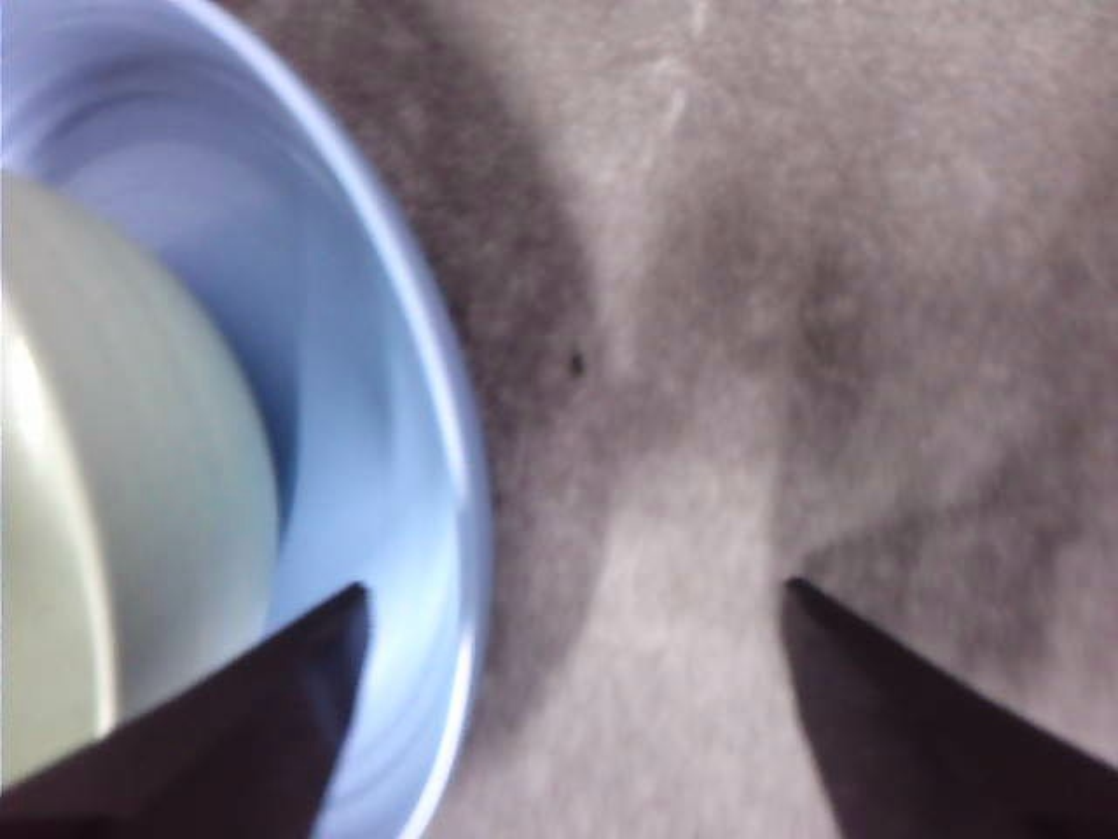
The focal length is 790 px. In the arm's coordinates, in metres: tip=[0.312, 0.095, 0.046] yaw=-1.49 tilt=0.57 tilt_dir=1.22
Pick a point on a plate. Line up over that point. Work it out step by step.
Plate: at (149, 109)
Spot straight below the gripper: (631, 571)
Offset right in the picture ≈ -0.109 m
Offset up in the picture ≈ 0.086 m
Picture right, in the arm's axes = (cos(yaw), sin(yaw)) = (cos(-1.49), sin(-1.49)) = (0.081, -0.997)
Picture up, in the arm's axes = (-sin(yaw), cos(yaw)) = (0.997, 0.081)
Move = offset right × picture right + offset up × picture up = -0.109 × (0.081, -0.997) + 0.086 × (0.997, 0.081) = (0.077, 0.116) m
Target = tip + move = (0.312, 0.095) + (0.077, 0.116) = (0.389, 0.211) m
Distance to move = √(0.077² + 0.116²) = 0.139 m
Lined up already (within 0.02 m)? 0.139 ≥ 0.02, so no
